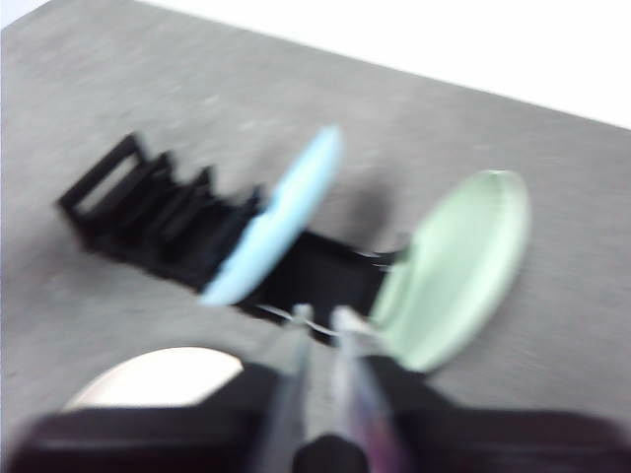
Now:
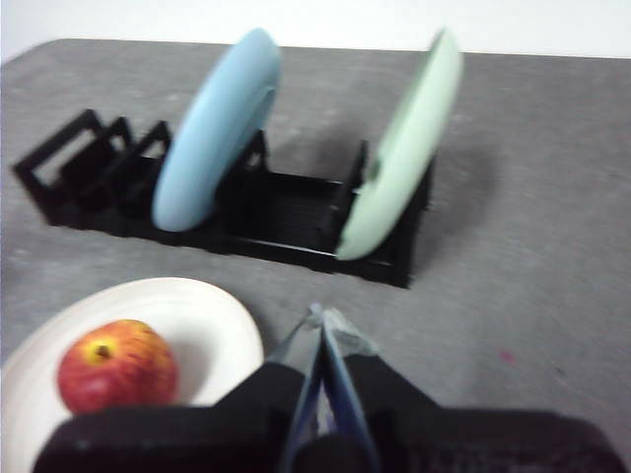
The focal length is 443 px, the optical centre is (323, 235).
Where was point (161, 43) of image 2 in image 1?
[200, 18]
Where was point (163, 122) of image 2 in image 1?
[208, 168]
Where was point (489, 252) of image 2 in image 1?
[503, 364]
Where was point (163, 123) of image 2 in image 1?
[208, 169]
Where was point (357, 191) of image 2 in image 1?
[388, 272]
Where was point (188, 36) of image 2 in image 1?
[230, 16]
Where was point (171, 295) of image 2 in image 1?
[204, 367]
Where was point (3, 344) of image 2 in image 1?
[43, 385]
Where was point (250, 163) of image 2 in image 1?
hidden
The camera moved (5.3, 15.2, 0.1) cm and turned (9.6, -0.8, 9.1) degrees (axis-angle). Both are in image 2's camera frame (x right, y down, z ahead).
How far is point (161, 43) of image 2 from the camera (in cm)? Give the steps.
In image 1: (200, 18)
Lens distortion: small
Corrected for the turn = (200, 18) rotated by (-9.6, 0.8, -9.1) degrees = (189, 124)
Disparity in y = 124 - 43 = 81 px
Pixels from centre = 124 - 235 = -111 px
Depth = (focal length * move down - pixels from centre * move ahead) / disparity = (443 * 15.2 - (-111) * 0.1) / 81 = (6733.6 - (-11.1)) / 81 = 6744.7 / 81 = 83.3 cm
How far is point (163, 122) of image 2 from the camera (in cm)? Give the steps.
In image 1: (208, 168)
Lens distortion: small
Corrected for the turn = (208, 168) rotated by (-9.6, 0.8, -9.1) degrees = (212, 261)
Disparity in y = 261 - 122 = 139 px
Pixels from centre = 261 - 235 = 26 px
Depth = (focal length * move down - pixels from centre * move ahead) / disparity = (443 * 15.2 - 26 * 0.1) / 139 = (6733.6 - 2.6) / 139 = 6731 / 139 = 48.4 cm
